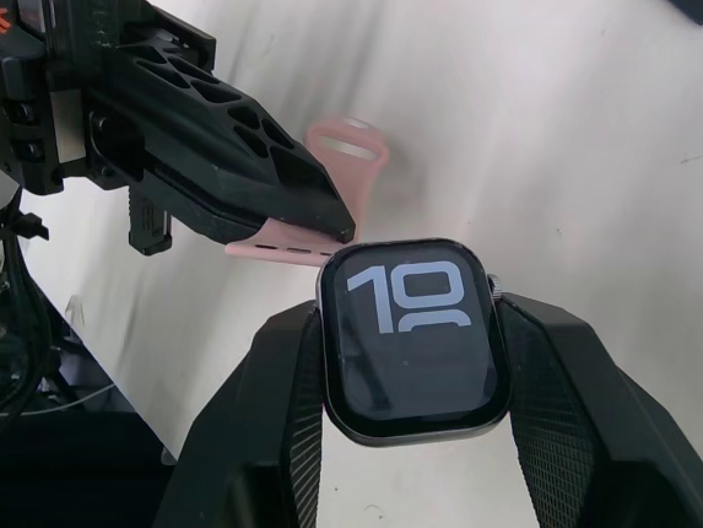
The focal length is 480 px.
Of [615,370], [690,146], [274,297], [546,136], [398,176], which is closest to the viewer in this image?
[615,370]

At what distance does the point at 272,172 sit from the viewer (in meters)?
0.115

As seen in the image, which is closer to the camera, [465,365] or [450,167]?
[465,365]

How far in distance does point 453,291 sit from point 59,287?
0.404 meters

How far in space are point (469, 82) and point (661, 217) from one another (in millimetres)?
79

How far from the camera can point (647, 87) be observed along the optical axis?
0.131m

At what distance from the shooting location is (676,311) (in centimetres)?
12.0

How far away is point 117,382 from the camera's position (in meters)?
0.316

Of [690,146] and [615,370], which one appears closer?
[615,370]

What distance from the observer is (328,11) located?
225mm

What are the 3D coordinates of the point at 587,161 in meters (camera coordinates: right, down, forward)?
(0.069, -0.030, 0.139)

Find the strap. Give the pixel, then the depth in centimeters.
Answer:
(288, 249), 13.5 centimeters

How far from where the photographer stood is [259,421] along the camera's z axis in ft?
0.208

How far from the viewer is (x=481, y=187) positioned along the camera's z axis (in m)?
0.160

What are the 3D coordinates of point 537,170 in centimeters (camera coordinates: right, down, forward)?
(5.8, -2.9, 14.8)

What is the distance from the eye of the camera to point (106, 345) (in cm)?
33.3

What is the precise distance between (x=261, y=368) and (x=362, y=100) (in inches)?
6.11

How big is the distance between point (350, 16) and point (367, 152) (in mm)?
73
